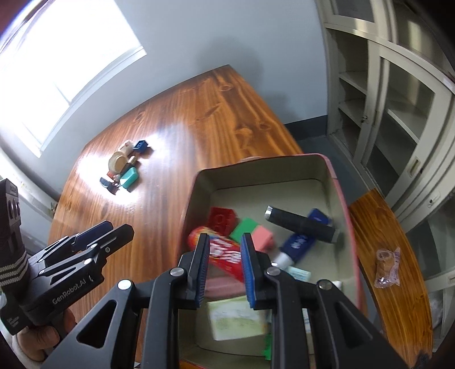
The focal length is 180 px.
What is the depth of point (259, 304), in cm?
6.3
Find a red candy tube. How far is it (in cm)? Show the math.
Location: (225, 250)
Edge pixels: (212, 264), (228, 238)
Apparent size = sqrt((228 - 212)**2 + (264 - 238)**2) = 31 px
True size ~ 3.2 cm
Distance from the camera = focal length * true size / apparent size = 180 * 3.2 / 31 = 18.6 cm
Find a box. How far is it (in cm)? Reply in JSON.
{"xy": [296, 183], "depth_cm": 24.2}
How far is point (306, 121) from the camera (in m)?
1.086
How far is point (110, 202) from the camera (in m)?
0.380
